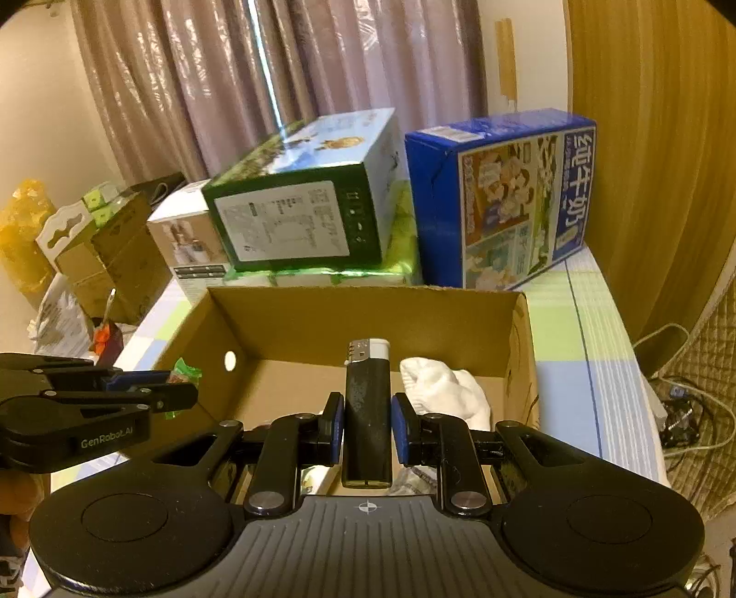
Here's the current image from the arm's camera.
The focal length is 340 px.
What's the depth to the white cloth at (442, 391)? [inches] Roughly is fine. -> The camera is 12 inches from the white cloth at (442, 391).
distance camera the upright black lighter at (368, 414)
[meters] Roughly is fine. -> It's roughly 0.12 meters from the lens.
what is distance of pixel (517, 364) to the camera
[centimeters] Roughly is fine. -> Approximately 26 centimeters.
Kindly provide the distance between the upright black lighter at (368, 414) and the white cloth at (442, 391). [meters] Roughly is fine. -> Roughly 0.21 meters in a straight line.
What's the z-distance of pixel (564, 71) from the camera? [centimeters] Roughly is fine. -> 36 centimeters.
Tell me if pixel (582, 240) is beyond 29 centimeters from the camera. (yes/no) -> yes
